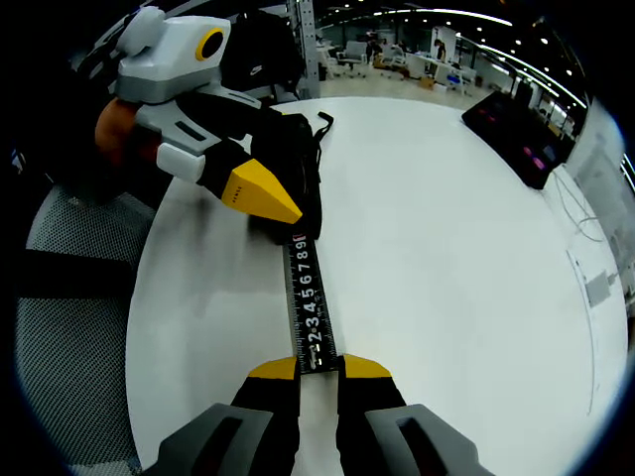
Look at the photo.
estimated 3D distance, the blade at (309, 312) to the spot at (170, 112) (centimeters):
16.6
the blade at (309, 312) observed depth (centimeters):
11.8
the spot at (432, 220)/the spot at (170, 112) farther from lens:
spot at (432, 220)
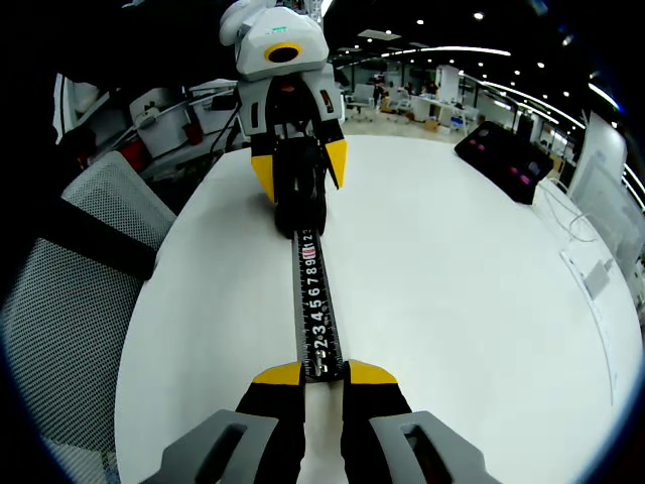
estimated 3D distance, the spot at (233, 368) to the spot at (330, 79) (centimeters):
25.3
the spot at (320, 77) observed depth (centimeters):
14.4
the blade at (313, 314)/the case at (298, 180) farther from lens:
case
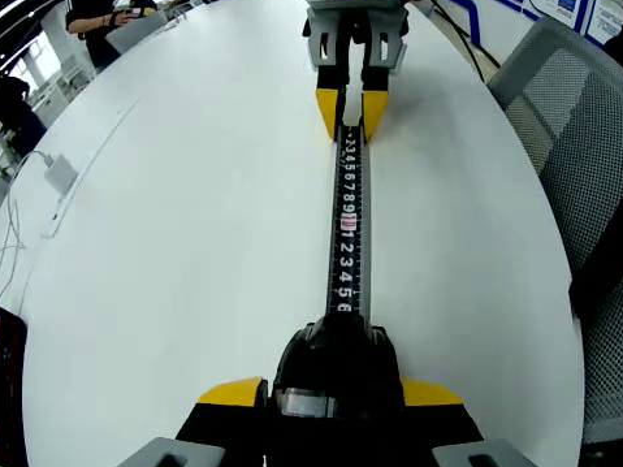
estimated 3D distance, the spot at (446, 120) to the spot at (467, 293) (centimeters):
19.8
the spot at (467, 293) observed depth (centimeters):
17.0
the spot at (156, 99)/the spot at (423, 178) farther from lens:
spot at (156, 99)
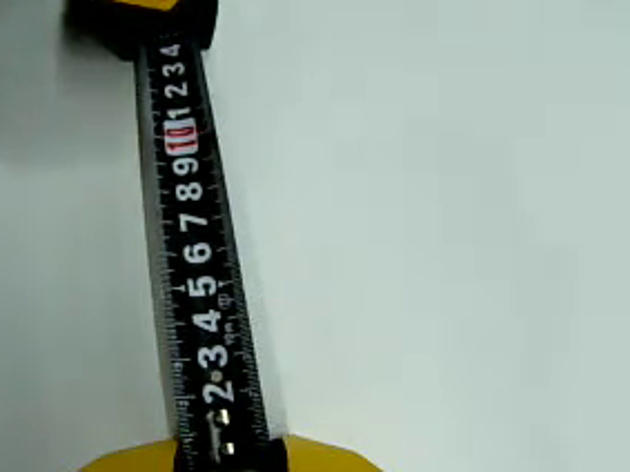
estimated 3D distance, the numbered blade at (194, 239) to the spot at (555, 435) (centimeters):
13.9
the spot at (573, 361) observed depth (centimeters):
15.1
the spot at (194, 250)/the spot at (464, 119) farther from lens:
spot at (464, 119)
